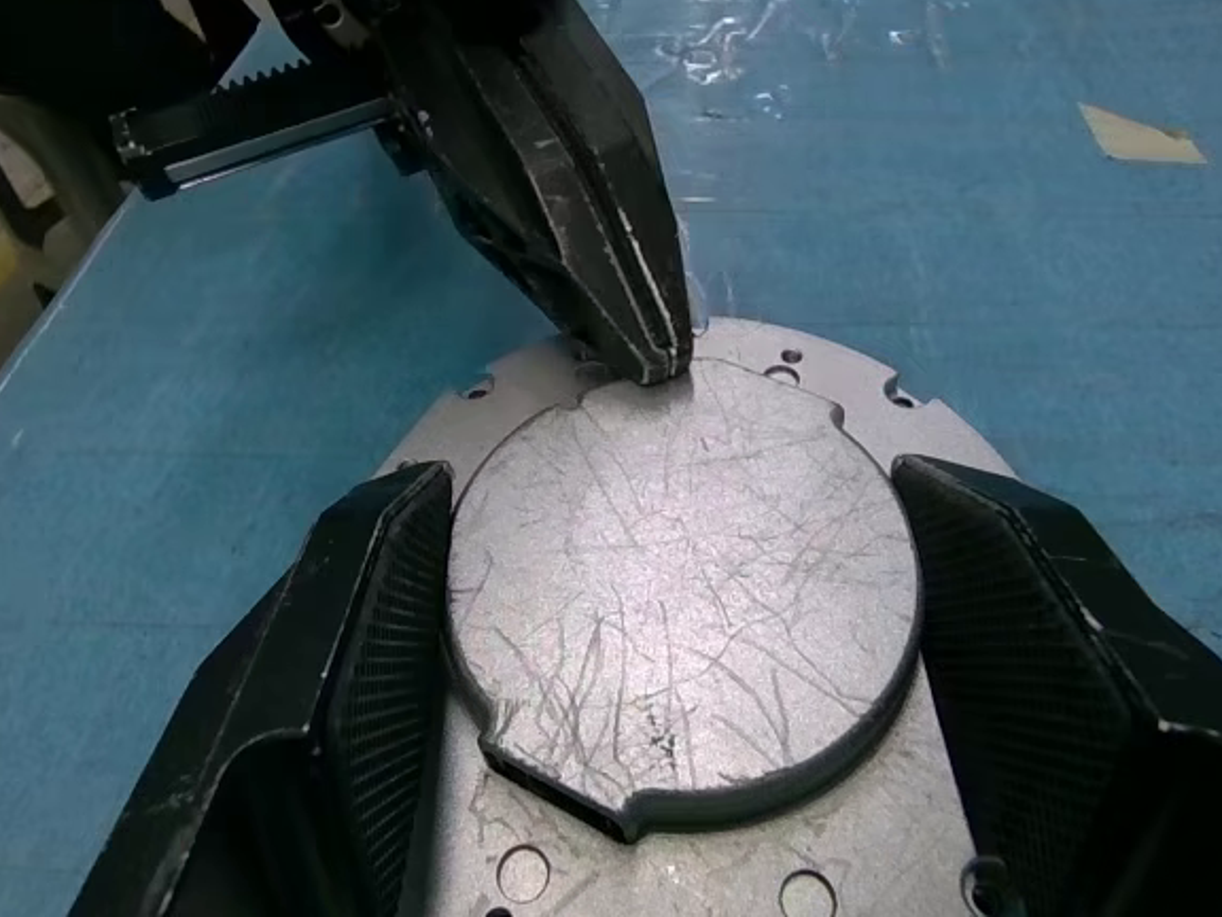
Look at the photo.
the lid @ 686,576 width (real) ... 5.0 centimeters
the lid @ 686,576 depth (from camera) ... 9.0 centimeters
